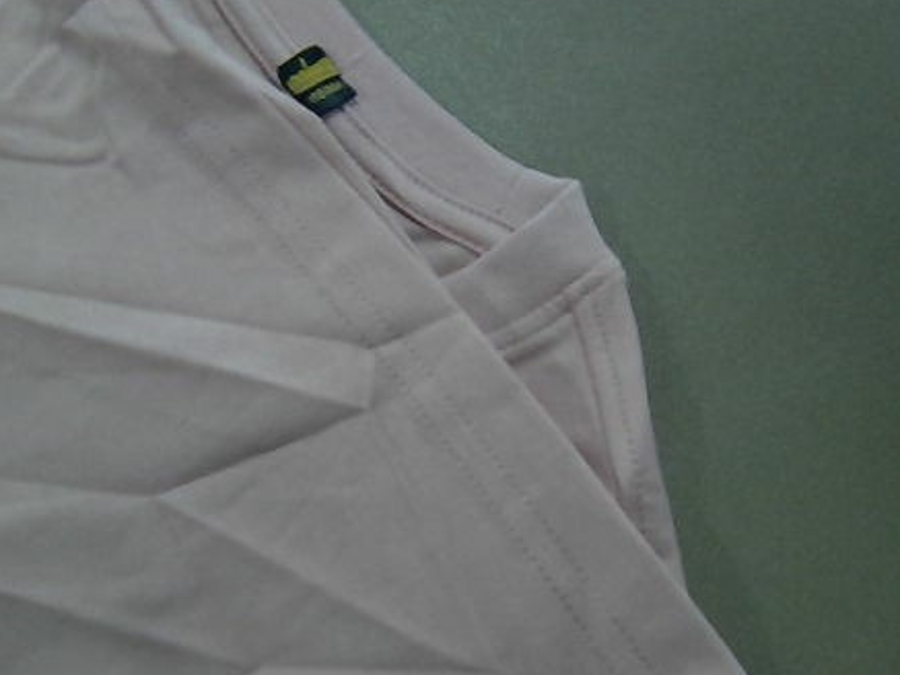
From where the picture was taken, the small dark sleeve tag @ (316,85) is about 9 in away.
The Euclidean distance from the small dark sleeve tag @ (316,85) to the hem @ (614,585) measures 5 in.
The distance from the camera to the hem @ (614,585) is 7 in.
